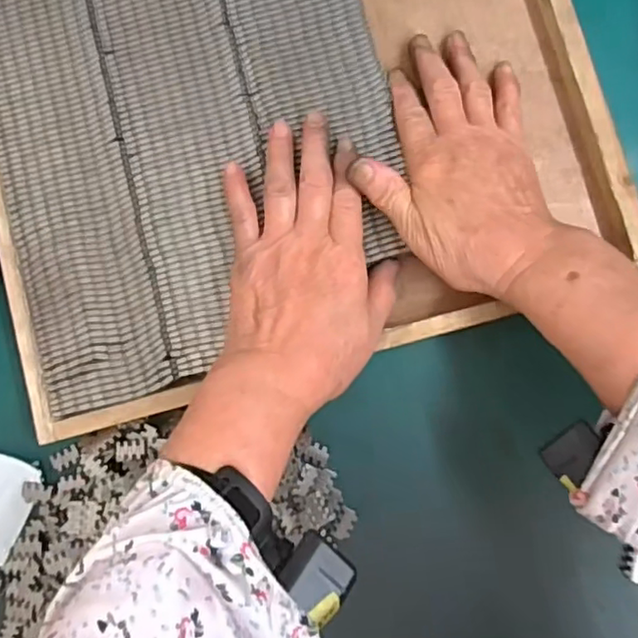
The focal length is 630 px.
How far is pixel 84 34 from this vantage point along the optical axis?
0.407m

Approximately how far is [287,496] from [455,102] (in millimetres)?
272

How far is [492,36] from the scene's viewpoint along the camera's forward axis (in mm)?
396

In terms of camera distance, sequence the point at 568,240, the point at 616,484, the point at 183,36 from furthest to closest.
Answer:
the point at 183,36
the point at 568,240
the point at 616,484

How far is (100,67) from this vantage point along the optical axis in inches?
16.00

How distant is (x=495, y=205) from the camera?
340 millimetres

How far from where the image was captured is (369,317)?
1.205 feet

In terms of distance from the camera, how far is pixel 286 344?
34.4cm

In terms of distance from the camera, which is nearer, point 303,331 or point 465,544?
point 303,331

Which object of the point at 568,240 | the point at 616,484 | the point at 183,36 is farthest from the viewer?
the point at 183,36

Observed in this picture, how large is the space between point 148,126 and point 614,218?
307mm

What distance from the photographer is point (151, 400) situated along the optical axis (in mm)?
412

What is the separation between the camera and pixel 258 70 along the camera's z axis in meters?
0.394

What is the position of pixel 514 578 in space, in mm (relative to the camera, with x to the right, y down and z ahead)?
(124, 160, 420)

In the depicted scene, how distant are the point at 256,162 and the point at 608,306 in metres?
0.225

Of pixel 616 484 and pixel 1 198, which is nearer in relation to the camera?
pixel 616 484

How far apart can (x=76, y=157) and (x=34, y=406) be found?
6.47 inches

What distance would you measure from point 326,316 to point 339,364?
0.090 ft

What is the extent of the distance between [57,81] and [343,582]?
0.353m

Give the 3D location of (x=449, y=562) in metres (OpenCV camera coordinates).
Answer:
(0.084, 0.153, 0.427)

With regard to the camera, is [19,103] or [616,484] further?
[19,103]

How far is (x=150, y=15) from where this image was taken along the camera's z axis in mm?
401

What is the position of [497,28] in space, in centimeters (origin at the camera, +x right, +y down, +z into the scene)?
(12.0, -19.5, 39.6)
